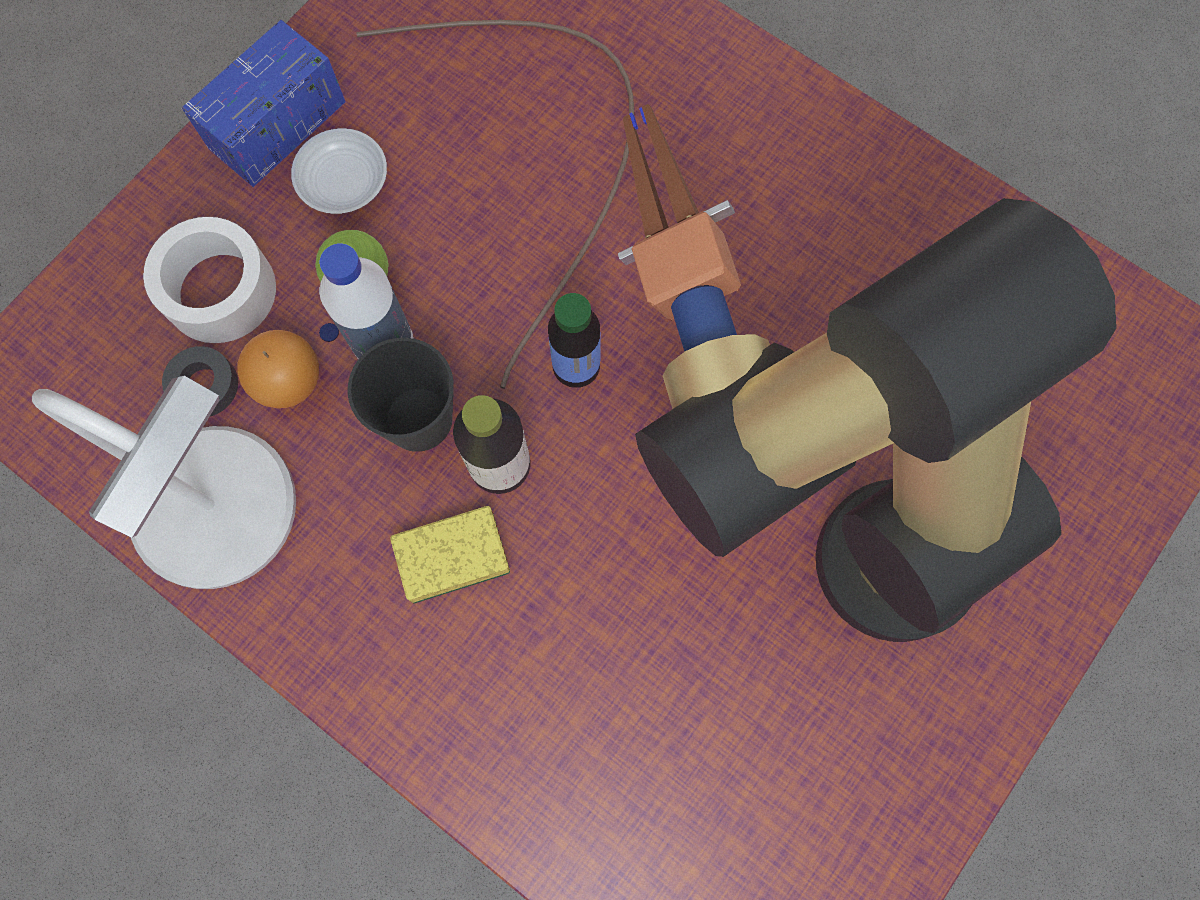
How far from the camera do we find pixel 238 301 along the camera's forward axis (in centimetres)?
94.3

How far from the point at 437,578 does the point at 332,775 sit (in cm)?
74.8

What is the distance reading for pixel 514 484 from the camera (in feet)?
3.047

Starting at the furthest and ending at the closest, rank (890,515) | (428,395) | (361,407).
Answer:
(428,395)
(361,407)
(890,515)

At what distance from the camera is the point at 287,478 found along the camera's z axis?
3.061ft

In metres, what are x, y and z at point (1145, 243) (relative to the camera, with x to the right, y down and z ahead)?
(0.902, -0.341, 1.728)

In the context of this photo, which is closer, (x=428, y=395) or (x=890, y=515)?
(x=890, y=515)

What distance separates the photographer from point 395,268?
3.293 feet

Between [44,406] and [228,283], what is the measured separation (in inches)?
18.25

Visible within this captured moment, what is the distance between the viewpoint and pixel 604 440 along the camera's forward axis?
95.8 centimetres

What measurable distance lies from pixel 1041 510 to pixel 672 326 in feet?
1.257

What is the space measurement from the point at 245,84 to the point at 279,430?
0.325m

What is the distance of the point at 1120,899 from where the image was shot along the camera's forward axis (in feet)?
4.792

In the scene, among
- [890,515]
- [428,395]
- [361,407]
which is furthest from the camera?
[428,395]

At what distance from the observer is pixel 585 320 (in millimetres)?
849

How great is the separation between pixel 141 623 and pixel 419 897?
576 mm

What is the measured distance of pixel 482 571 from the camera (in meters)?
0.897

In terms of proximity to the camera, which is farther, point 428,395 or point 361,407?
point 428,395

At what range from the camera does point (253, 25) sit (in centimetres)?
184.0

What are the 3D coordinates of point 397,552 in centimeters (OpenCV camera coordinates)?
(-17.5, 8.8, 90.2)

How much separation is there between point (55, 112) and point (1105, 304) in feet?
5.895

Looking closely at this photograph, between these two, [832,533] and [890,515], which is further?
[832,533]

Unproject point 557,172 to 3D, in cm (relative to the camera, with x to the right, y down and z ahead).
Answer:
(-4.2, -27.4, 103.1)
